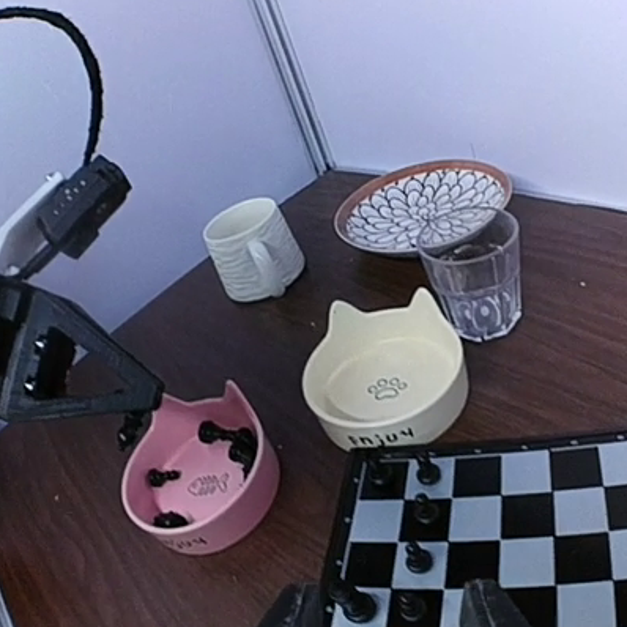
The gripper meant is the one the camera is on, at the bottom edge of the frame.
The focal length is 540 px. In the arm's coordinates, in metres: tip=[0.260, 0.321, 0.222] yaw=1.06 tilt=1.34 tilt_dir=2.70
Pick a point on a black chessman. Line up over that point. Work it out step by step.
Black chessman: pixel (359, 605)
Going straight down, the gripper lands: below the image
Error right in the image ≈ -0.070 m
Error up in the image ≈ 0.080 m
Image right, in the arm's axes = (cos(yaw), sin(yaw)) = (cos(1.06), sin(1.06)) = (0.489, 0.872)
Image up, in the arm's axes = (-sin(yaw), cos(yaw)) = (-0.872, 0.489)
Move = error right × image right + error up × image up = -0.070 × (0.489, 0.872) + 0.080 × (-0.872, 0.489) = (-0.104, -0.022) m
Goal = tip + move = (0.260, 0.321) + (-0.104, -0.022) = (0.156, 0.299) m
Distance to move = √((-0.104)² + (-0.022)²) = 0.106 m
Lined up to begin with (within 0.02 m)? 0.106 ≥ 0.02, so no
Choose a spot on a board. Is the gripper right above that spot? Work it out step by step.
Board: pixel (566, 522)
Going straight down, the gripper lands: below the image
Error right in the image ≈ 0.053 m
Error up in the image ≈ 0.119 m
Image right, in the arm's axes = (cos(yaw), sin(yaw)) = (cos(1.06), sin(1.06)) = (0.489, 0.872)
Image up, in the arm's axes = (-sin(yaw), cos(yaw)) = (-0.872, 0.489)
Move = error right × image right + error up × image up = 0.053 × (0.489, 0.872) + 0.119 × (-0.872, 0.489) = (-0.078, 0.104) m
Goal = tip + move = (0.260, 0.321) + (-0.078, 0.104) = (0.182, 0.425) m
Distance to move = √((-0.078)² + 0.104²) = 0.130 m
Lined up (within 0.02 m)? 0.130 ≥ 0.02, so no
